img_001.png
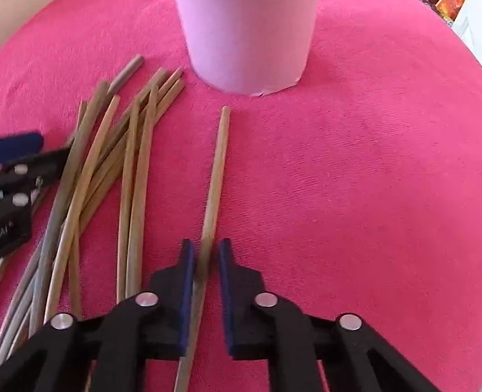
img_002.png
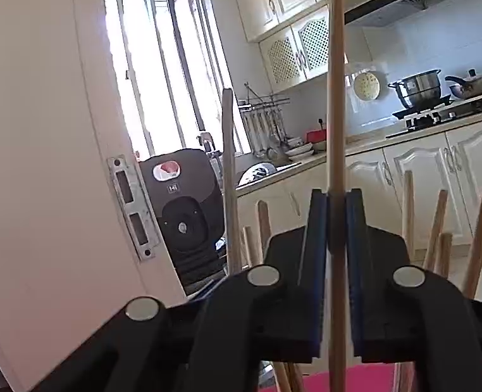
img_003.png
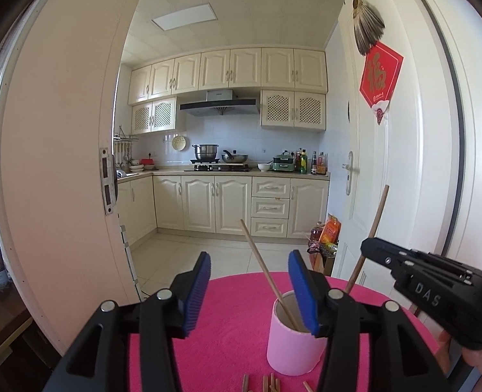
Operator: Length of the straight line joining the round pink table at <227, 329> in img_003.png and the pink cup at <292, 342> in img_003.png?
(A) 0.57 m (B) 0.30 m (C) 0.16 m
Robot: C
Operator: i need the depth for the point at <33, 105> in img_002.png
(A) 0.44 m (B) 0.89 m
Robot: A
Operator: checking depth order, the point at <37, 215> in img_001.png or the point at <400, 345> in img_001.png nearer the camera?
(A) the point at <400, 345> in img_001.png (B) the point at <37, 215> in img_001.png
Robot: A
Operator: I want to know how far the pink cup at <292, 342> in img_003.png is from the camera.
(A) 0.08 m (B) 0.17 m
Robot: B
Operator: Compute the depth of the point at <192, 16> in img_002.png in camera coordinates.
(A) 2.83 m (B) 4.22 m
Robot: A
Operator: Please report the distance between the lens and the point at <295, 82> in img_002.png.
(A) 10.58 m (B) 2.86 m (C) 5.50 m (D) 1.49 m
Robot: B
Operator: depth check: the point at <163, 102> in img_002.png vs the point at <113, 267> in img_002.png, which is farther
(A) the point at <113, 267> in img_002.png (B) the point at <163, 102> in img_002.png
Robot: B
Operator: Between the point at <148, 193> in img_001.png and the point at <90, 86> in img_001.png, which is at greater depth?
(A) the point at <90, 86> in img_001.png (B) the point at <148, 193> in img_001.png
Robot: A
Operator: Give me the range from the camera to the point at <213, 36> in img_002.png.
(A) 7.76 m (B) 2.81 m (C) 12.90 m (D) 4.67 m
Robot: B
